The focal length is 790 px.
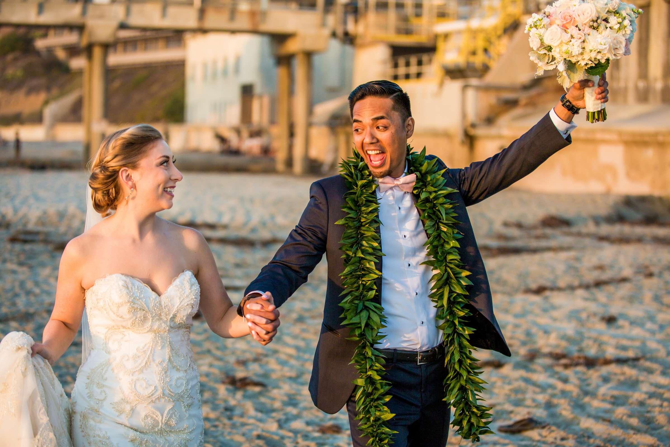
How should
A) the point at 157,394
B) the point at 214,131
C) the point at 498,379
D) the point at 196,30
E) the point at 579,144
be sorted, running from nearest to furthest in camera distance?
the point at 157,394, the point at 498,379, the point at 579,144, the point at 196,30, the point at 214,131

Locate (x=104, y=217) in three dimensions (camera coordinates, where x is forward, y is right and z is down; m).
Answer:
(3.72, -1.09, -0.03)

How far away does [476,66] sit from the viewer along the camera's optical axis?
100 ft

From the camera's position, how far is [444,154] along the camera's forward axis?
26.7 meters

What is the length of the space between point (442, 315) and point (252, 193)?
1797cm

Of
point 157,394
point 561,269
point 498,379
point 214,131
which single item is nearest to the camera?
point 157,394

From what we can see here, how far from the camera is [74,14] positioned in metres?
28.1

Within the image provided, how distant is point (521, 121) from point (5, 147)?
30.0 meters

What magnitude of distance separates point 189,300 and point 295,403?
10.8 feet

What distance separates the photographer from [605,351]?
26.5 ft

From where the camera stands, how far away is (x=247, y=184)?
24.1m

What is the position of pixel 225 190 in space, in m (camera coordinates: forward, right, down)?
(21.81, -3.02, -0.90)

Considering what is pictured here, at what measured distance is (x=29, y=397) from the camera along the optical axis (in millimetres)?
3104

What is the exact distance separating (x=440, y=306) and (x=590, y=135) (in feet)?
61.4

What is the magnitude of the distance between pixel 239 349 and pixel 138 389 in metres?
4.94

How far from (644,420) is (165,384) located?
4113 millimetres

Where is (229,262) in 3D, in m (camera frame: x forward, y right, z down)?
(13.12, -1.76, 0.65)

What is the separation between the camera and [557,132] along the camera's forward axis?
3.52 m

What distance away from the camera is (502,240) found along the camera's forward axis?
16.0 m

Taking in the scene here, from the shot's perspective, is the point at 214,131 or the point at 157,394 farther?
the point at 214,131

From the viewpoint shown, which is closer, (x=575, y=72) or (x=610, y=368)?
(x=575, y=72)

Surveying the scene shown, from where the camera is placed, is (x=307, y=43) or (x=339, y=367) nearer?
(x=339, y=367)

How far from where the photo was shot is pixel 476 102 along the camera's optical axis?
25594mm
